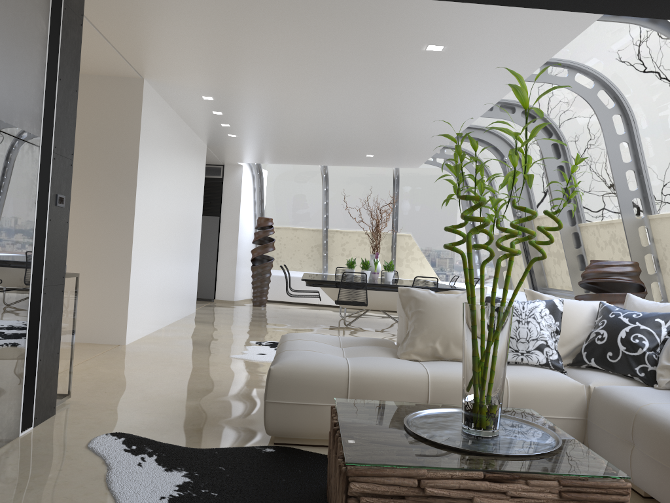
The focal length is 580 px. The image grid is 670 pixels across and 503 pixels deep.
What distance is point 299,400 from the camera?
3.25 m

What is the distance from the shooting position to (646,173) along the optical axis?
5936 mm

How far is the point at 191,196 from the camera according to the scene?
9.13m

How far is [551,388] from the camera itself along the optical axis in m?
3.33

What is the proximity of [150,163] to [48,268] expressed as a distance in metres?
3.57

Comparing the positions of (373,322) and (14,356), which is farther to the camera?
(373,322)

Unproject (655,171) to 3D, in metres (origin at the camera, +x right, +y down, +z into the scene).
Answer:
(3.19, -0.80, 5.78)

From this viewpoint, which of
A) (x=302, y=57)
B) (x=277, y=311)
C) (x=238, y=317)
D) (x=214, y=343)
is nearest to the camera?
(x=302, y=57)

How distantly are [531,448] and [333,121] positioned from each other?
612 centimetres

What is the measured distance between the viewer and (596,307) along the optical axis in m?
4.02

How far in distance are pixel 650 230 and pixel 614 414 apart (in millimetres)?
3628

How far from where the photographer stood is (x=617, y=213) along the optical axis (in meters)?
6.66

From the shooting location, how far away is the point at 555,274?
28.2ft

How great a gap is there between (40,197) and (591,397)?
3.31 meters

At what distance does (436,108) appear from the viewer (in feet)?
22.1

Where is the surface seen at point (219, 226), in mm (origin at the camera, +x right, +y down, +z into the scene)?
(-2436, -518, 12241)

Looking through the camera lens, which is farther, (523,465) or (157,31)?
(157,31)

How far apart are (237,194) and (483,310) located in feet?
34.0

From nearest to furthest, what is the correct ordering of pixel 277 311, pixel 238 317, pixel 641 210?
1. pixel 641 210
2. pixel 238 317
3. pixel 277 311

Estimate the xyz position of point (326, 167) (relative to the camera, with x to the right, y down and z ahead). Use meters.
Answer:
(-0.19, -1.81, 12.52)

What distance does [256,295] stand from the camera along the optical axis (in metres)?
11.8

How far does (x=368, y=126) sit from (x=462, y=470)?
6.40 metres

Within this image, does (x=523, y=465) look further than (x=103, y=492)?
No
